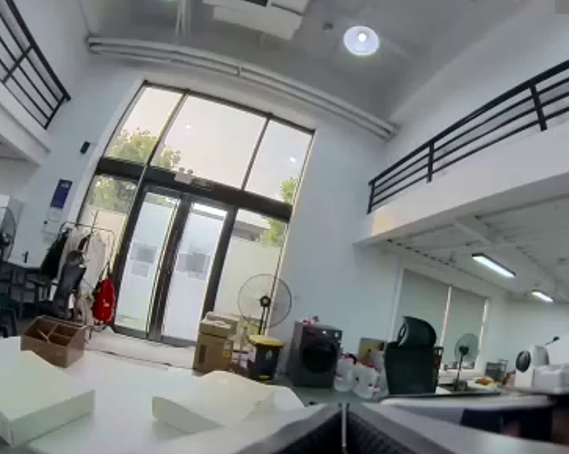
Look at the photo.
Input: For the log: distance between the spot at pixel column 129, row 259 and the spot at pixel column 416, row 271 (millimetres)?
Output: ~5203 mm.
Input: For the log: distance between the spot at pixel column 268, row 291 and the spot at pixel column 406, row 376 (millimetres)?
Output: ~2890 mm.
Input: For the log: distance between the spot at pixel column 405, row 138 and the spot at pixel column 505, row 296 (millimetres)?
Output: ~5342 mm.
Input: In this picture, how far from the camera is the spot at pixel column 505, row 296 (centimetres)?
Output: ~459.8 cm.
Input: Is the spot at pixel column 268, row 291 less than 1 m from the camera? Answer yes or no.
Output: No.
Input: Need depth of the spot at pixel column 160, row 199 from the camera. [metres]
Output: ~3.927 m.
